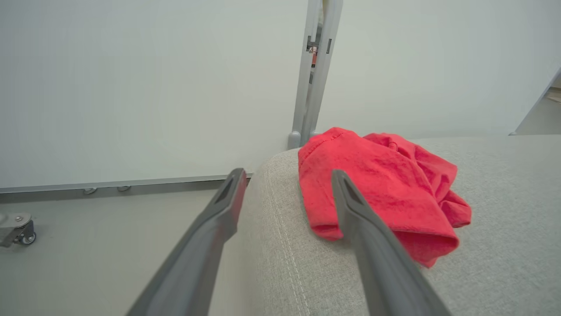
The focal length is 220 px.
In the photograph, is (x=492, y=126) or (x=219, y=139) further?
(x=492, y=126)

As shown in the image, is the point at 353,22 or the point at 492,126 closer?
the point at 353,22

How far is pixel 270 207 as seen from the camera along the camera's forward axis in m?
0.298

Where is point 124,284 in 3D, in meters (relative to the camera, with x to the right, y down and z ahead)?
(-0.357, 0.292, 0.478)

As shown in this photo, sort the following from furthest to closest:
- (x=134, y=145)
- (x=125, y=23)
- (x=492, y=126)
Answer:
1. (x=492, y=126)
2. (x=134, y=145)
3. (x=125, y=23)

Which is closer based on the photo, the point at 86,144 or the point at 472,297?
the point at 472,297

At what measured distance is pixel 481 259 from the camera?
0.674 ft

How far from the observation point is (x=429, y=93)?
67.5cm

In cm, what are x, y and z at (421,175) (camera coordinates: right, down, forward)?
(13.5, 1.7, 20.3)

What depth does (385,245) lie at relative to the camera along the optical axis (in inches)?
2.64

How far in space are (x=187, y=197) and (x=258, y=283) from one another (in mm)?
536

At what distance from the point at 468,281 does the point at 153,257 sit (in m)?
0.620

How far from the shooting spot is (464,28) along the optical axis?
1.863 ft

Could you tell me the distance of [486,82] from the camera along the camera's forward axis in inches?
27.06

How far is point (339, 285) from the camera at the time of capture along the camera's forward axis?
0.198m

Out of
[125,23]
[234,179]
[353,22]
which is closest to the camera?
[234,179]

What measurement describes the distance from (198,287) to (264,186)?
0.908 feet

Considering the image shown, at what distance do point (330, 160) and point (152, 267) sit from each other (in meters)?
0.531

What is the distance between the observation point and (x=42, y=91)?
457 millimetres

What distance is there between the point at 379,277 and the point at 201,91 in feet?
1.849

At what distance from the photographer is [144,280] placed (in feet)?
1.606

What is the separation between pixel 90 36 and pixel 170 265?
1.915ft

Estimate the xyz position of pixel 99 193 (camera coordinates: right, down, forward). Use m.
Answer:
(-0.594, 0.120, 0.688)
